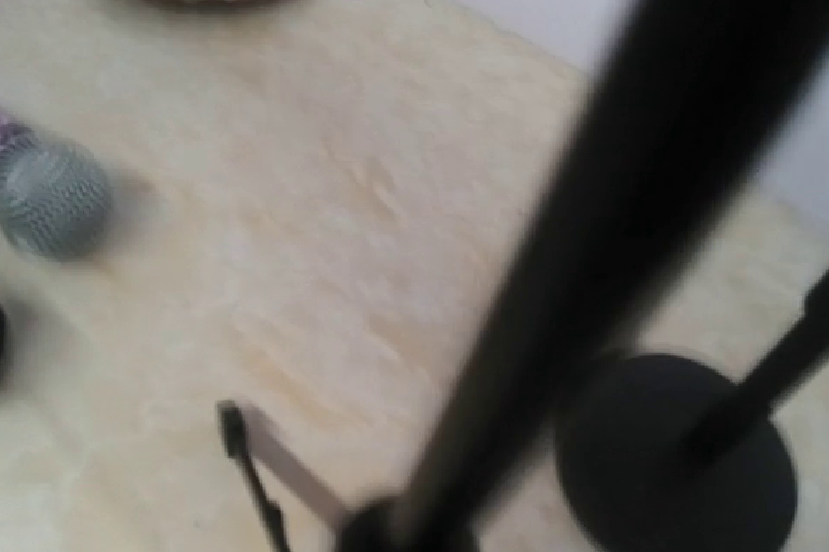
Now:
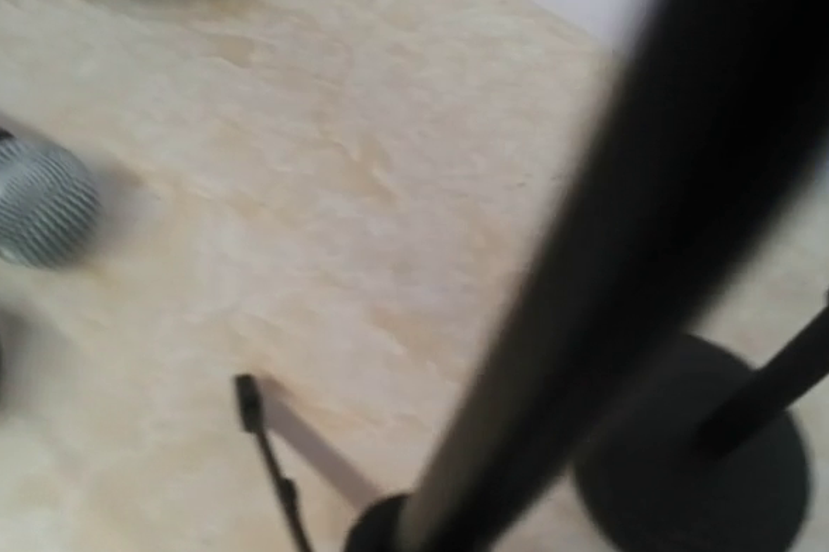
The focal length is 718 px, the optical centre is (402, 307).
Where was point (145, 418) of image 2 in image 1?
[144, 405]
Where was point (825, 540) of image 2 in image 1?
out of view
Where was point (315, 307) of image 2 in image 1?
[315, 312]
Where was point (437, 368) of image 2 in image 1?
[430, 374]
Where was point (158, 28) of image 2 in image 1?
[176, 51]
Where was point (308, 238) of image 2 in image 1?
[311, 248]
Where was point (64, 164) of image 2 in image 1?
[82, 160]
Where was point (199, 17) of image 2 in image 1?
[216, 43]
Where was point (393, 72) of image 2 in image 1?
[399, 102]
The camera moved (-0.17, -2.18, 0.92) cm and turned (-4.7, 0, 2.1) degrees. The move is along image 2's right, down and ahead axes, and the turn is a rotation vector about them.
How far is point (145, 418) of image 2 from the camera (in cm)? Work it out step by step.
Match in image 1: (144, 405)
Lens distortion: too large to triangulate
Estimated depth ≈ 25.4 cm
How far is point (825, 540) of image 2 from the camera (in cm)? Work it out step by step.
Match in image 1: out of view, so can't triangulate
Estimated depth ≈ 27.4 cm
